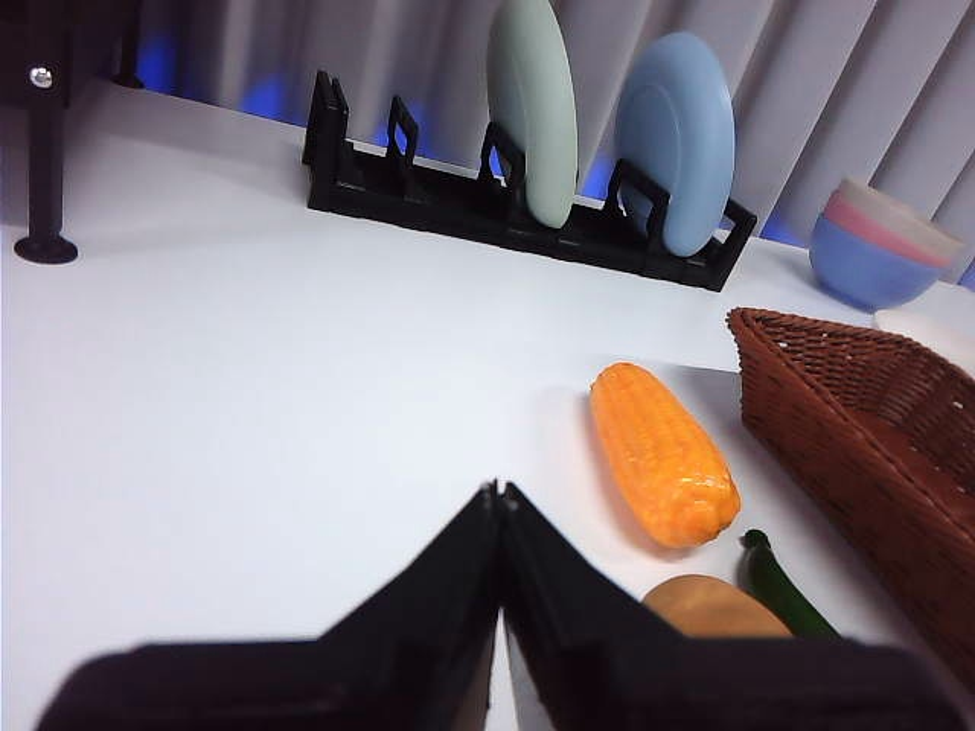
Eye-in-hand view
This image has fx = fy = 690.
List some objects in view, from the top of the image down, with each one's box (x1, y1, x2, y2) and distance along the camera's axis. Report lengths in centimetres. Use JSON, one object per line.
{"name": "blue plate", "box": [615, 32, 734, 256], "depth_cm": 58.9}
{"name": "black dish rack", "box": [302, 72, 756, 291], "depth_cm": 54.6}
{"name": "beige bowl", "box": [836, 178, 964, 262], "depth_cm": 73.5}
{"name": "pink bowl", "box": [823, 190, 951, 268], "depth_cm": 78.2}
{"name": "blue bowl", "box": [809, 215, 943, 312], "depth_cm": 76.8}
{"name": "brown wicker basket", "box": [728, 309, 975, 691], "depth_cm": 48.7}
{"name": "orange corn cob", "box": [591, 362, 740, 548], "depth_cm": 29.4}
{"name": "green chili pepper", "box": [739, 528, 839, 637], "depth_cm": 31.1}
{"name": "brown potato", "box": [643, 574, 792, 638], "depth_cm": 21.7}

